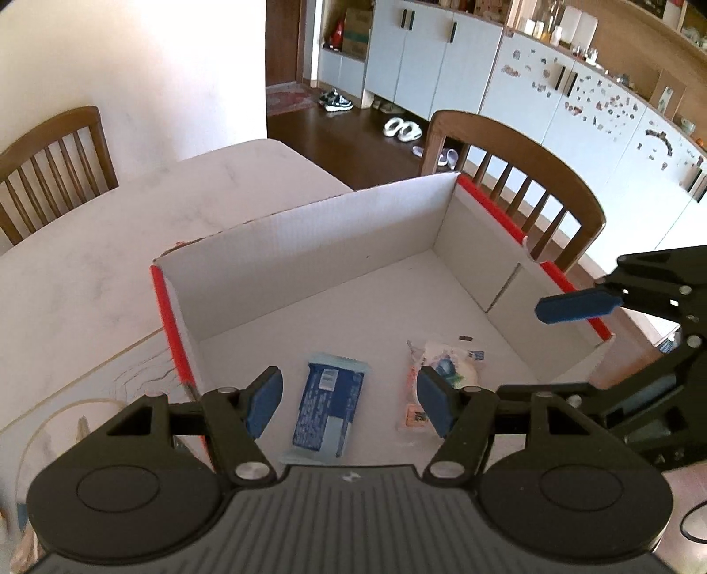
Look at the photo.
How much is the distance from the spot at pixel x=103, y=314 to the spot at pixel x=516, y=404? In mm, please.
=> roughly 364 mm
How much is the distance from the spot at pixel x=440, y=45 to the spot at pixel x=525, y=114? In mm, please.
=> roughly 670 mm
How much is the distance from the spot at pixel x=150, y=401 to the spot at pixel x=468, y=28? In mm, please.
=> roughly 2057 mm
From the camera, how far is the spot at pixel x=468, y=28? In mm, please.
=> 1303 mm, roughly.
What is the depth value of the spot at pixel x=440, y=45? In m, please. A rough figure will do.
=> 1.50 m, roughly.
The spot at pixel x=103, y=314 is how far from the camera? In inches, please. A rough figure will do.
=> 11 in.
